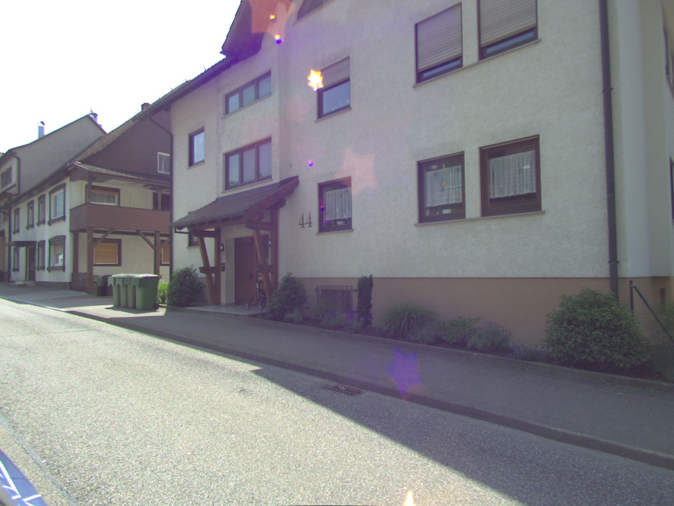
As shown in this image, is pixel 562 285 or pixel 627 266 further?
pixel 562 285

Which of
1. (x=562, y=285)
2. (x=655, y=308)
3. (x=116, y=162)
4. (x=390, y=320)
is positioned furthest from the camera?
(x=116, y=162)

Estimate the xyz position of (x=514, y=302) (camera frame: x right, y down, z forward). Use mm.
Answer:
(3046, 817, 7243)

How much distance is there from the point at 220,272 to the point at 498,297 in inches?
335

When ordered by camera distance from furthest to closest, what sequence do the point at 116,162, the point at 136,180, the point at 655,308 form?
the point at 116,162 > the point at 136,180 > the point at 655,308

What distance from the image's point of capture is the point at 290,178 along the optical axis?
11313 mm

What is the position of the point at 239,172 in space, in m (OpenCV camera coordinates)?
(-2.95, -2.35, 12.58)

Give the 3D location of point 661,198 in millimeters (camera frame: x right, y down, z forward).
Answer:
(6110, -995, 7994)

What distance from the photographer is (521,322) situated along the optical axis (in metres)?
7.16

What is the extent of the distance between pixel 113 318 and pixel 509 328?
10.1 m

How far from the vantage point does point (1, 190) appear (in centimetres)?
3527

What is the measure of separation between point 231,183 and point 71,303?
9902mm

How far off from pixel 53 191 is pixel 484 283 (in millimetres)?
24397

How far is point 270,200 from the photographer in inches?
407

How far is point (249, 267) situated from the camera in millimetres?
12623

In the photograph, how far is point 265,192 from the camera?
11.5 m

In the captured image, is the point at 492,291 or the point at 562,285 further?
the point at 492,291

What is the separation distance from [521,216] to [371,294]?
314 cm

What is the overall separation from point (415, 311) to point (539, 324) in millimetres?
2101

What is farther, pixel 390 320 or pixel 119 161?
pixel 119 161

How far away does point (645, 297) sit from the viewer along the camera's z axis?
20.0ft

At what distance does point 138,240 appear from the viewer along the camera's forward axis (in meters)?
23.4

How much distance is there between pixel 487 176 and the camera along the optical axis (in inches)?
304
